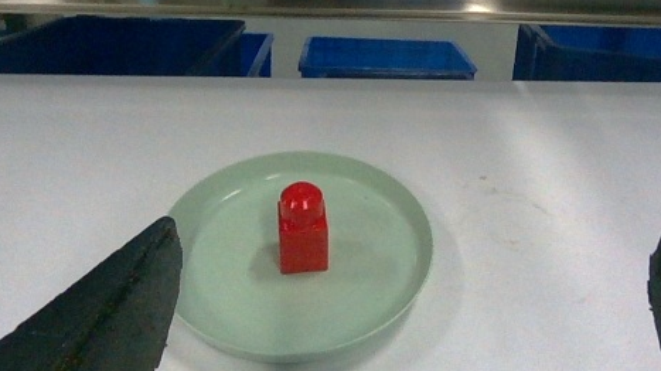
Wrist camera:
- Starting from the green plate at column 263, row 315, which way in the image do you go to reach the red block at column 302, row 206: up or down?
A: down B: up
- B
- In the frame, are the gripper jaws left or right of the green plate at column 263, row 315?
A: left B: right
- B
- Is the gripper currently left of the red block at column 302, row 206?
A: No B: Yes
- A
